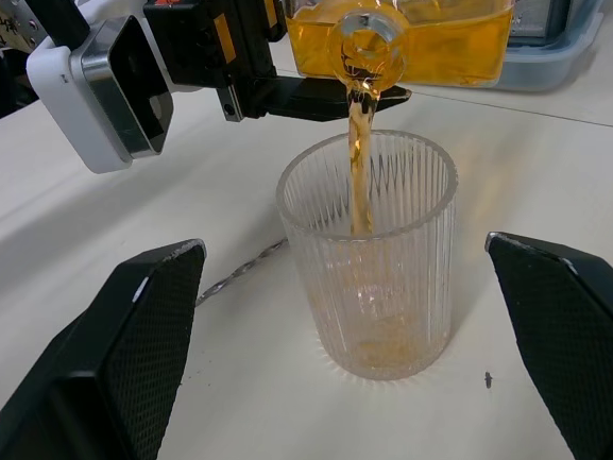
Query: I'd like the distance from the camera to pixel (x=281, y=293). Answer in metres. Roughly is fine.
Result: 0.24 m or so.
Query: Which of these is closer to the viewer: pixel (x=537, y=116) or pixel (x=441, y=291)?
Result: Pixel (x=441, y=291) sits closer.
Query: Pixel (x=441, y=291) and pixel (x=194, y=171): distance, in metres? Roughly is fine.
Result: Just about 0.25 m.
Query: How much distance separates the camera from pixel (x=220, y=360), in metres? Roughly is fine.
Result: I'd estimate 0.22 m.
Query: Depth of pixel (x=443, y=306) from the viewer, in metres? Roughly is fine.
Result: Close to 0.18 m.
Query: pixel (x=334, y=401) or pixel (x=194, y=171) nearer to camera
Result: Pretty sure it's pixel (x=334, y=401).
